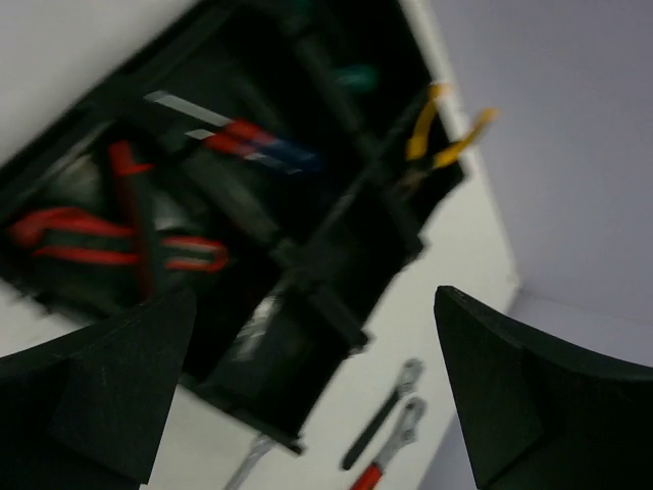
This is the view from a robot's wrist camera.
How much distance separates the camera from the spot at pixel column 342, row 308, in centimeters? 36.2 cm
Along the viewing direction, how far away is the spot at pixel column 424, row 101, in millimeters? 391 mm
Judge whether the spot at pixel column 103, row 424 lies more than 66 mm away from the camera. yes
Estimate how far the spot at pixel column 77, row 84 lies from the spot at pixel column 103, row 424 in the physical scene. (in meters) 0.254 m
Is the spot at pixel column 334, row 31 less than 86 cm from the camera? yes
